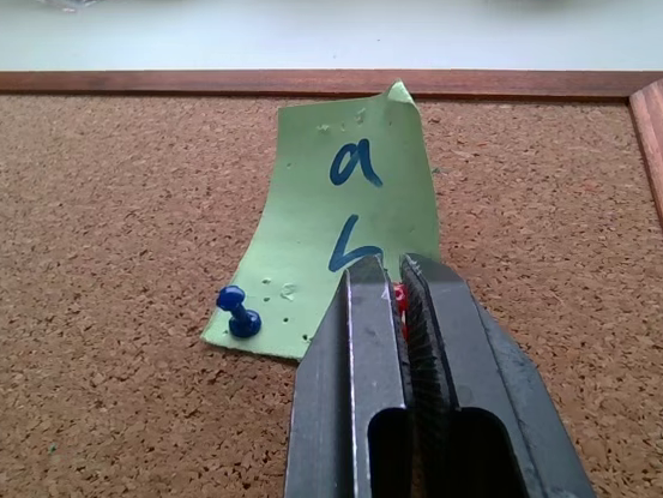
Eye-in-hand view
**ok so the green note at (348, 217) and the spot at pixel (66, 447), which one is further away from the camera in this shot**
the green note at (348, 217)

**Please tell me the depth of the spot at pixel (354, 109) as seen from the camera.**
13 cm

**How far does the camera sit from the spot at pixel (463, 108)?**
16 cm

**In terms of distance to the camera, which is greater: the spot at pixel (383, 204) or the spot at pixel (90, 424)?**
the spot at pixel (383, 204)

